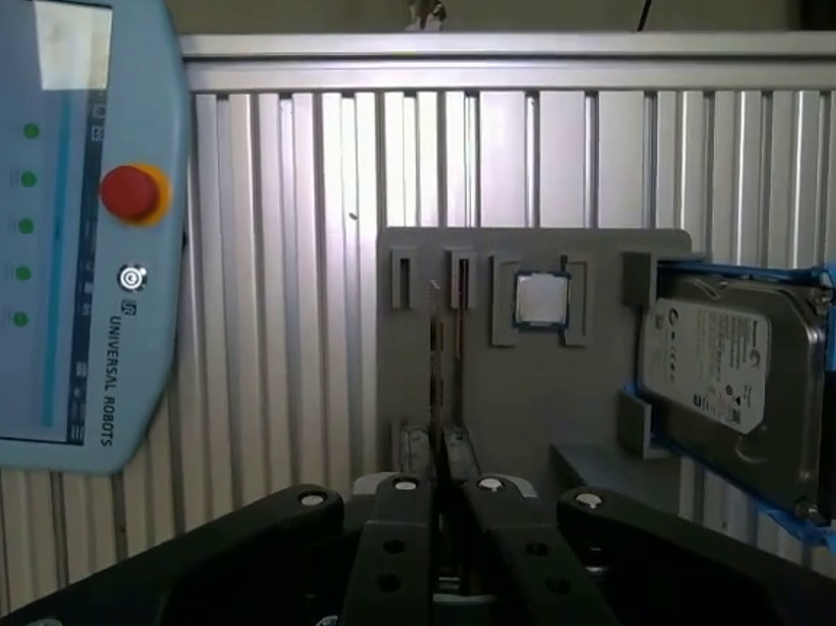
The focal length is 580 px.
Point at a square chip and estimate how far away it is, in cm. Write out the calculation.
Pixel: (541, 299)
Endpoints: (542, 272), (542, 327)
Span in pixels = 327 − 272 = 55 px
Physical span ≈ 3.5 cm
Depth = focal length × physical span ÷ span in pixels = 580 × 3.5 ÷ 55 = 36.9 cm
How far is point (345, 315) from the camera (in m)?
0.377
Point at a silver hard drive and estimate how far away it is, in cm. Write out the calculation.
Pixel: (727, 369)
Endpoints: (736, 279), (736, 481)
Span in pixels = 481 − 279 = 202 px
Physical span ≈ 9.9 cm
Depth = focal length × physical span ÷ span in pixels = 580 × 9.9 ÷ 202 = 28.4 cm
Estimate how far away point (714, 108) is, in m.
0.376
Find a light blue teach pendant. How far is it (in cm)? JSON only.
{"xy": [45, 222], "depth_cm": 33.6}
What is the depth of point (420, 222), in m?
0.374
